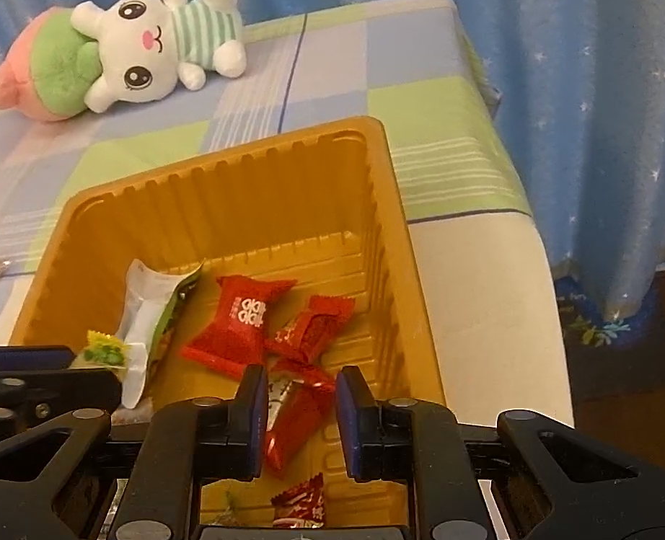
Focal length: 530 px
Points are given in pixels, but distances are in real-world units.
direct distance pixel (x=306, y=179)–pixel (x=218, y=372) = 13 centimetres
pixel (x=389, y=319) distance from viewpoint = 23 centimetres
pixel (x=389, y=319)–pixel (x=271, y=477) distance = 9 centimetres
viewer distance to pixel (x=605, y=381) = 99 centimetres
